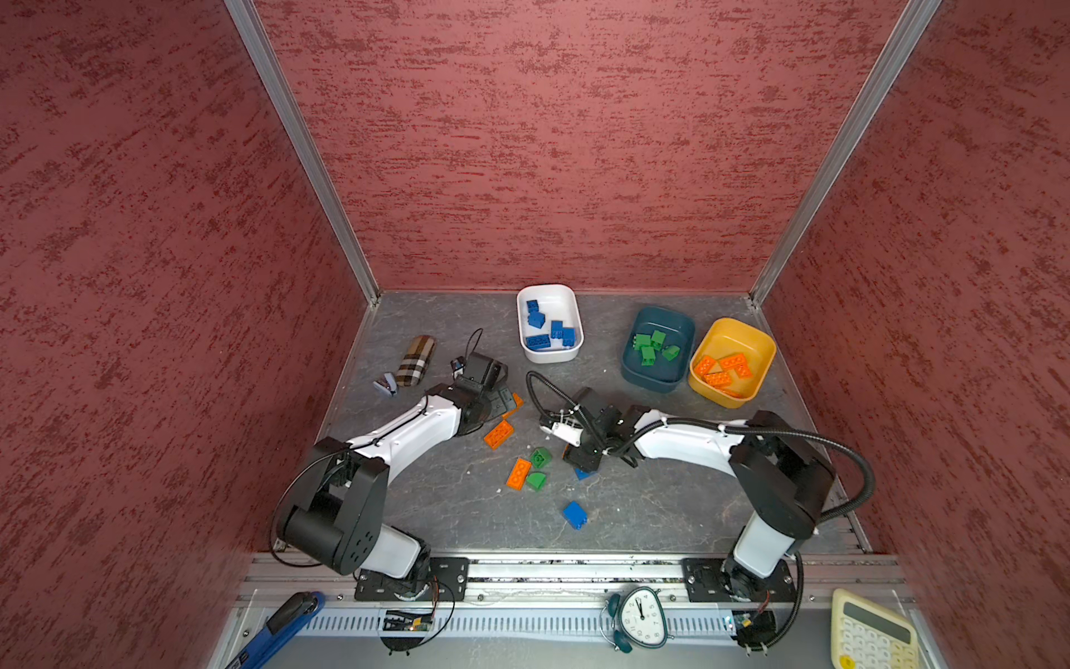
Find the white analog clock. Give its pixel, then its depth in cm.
(635, 616), 69.0 cm
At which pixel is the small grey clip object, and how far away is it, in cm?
(387, 386), 100.9 cm
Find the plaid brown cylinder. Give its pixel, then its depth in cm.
(424, 347), 106.8 cm
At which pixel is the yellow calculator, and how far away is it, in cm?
(866, 634), 68.8 cm
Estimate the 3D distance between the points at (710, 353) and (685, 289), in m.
0.257
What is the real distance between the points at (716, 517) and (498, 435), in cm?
49.6
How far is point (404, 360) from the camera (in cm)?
105.6
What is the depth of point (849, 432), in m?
0.903
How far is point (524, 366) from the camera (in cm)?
107.6
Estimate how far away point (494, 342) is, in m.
1.128
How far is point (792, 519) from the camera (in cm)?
47.2
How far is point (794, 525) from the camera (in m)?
0.475
